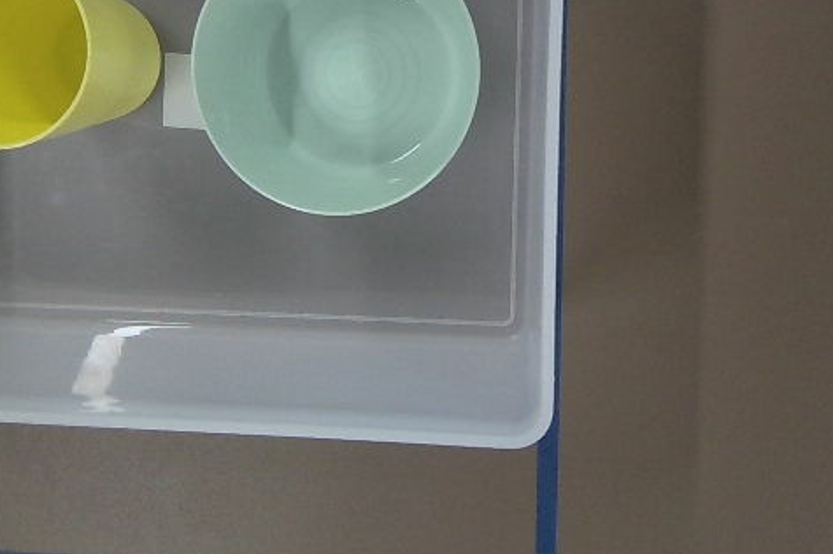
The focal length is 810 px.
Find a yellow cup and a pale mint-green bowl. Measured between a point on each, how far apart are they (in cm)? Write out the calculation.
Yellow cup: pixel (14, 42), depth ≈ 35.9 cm
Pale mint-green bowl: pixel (339, 69), depth ≈ 38.2 cm
Offset in the image plane ≈ 14.0 cm
Depth offset = 38.2 - 35.9 = 2.3 cm
Total distance = √(offset in the image plane² + depth offset²) = √(14.0² + 2.3²) = 14.2 cm
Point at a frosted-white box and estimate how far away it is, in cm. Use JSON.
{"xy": [548, 193], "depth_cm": 28.3}
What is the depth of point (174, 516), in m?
0.41
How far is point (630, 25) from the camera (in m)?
0.37
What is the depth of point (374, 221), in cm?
39.0
